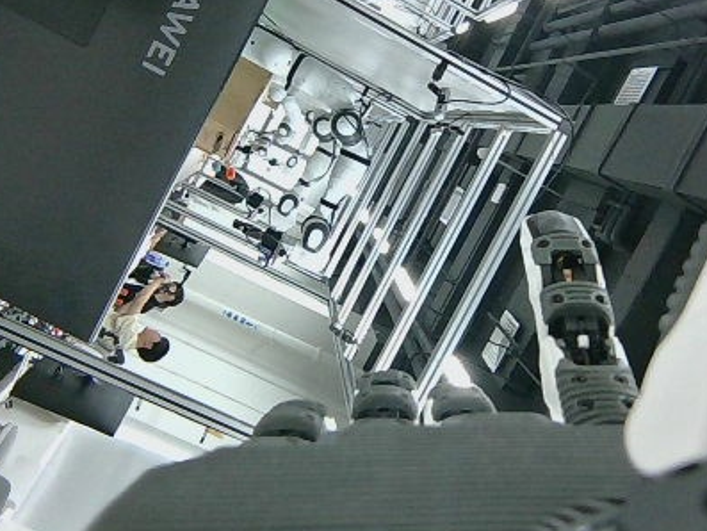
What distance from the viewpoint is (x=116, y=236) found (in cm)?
65.4

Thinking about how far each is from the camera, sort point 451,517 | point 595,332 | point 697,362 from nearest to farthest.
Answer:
1. point 697,362
2. point 451,517
3. point 595,332

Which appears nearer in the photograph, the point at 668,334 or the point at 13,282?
the point at 668,334

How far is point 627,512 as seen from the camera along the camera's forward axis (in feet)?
0.371

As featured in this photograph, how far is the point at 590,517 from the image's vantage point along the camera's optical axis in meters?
0.127

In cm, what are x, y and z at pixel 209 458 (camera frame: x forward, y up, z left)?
(17.8, -4.0, 3.0)

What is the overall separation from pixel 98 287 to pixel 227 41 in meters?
0.216

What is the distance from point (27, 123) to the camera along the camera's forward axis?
640 mm

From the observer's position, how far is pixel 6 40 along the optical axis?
0.629 m

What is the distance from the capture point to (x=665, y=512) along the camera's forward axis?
10.5 cm

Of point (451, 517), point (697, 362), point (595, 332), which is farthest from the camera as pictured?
point (595, 332)

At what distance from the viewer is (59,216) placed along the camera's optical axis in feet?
2.141

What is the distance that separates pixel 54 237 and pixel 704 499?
2.043ft

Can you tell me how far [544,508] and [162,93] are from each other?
21.30 inches

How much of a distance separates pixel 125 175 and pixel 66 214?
0.182 ft

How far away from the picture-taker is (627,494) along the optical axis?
117 mm

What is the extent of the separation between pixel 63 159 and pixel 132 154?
0.053 metres

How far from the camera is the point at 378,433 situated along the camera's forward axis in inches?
7.15

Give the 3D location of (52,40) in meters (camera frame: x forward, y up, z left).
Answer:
(0.627, 0.170, 0.226)

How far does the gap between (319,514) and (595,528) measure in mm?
59

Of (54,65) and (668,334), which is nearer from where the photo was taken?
(668,334)

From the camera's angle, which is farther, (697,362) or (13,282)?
(13,282)

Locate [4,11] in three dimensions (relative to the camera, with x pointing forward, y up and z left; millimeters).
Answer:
(625, 191, 262)
